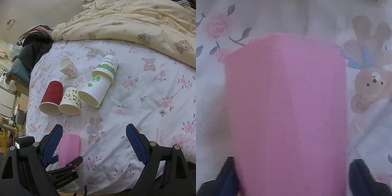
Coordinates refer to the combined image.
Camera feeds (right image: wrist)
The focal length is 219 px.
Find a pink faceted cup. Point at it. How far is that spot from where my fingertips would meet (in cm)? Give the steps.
Where the fingertips would meet: pixel (294, 163), depth ≈ 13.1 cm
Pink faceted cup: pixel (290, 135), depth ≈ 8.7 cm
Forward = object depth − fingertip depth = 8.7 − 13.1 = -4.4 cm
Right of the fingertips ≈ -0.1 cm
Down from the fingertips ≈ -2.3 cm
Straight-line distance = √(forward² + right² + down²) = √((-4.4)² + (-0.1)² + (-2.3)²) = 5.0 cm
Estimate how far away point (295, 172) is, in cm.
8.6
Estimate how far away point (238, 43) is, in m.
0.15
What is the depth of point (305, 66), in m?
0.09
